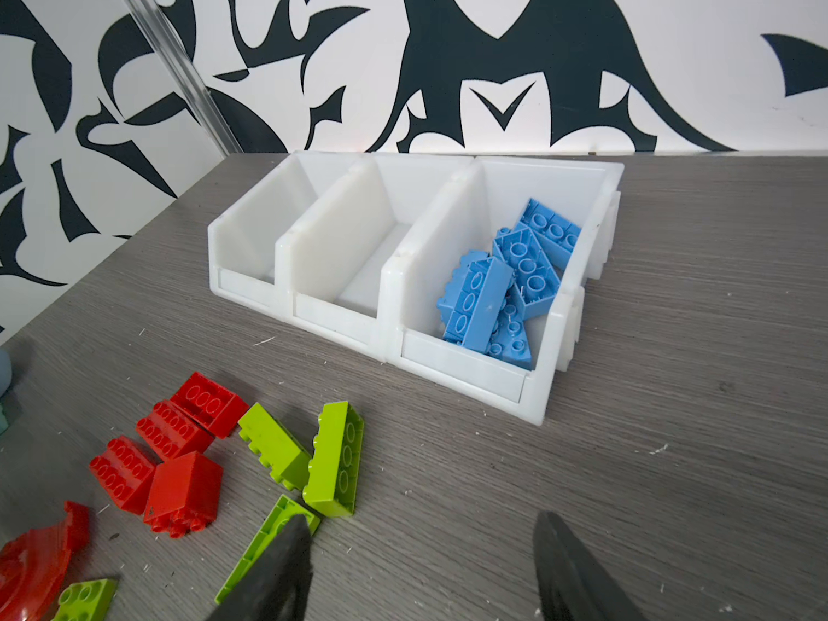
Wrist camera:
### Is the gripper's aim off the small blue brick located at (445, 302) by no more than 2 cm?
no

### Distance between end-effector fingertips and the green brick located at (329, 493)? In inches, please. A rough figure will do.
6 in

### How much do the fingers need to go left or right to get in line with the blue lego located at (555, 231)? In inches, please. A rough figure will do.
4 in right

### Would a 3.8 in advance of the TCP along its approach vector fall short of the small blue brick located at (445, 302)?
yes

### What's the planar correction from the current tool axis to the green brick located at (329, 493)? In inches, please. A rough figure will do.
2 in left / 4 in down

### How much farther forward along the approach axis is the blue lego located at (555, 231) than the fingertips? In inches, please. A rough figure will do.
10 in

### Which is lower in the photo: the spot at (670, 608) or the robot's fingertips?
the spot at (670, 608)

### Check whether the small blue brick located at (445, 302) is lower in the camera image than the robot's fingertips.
no

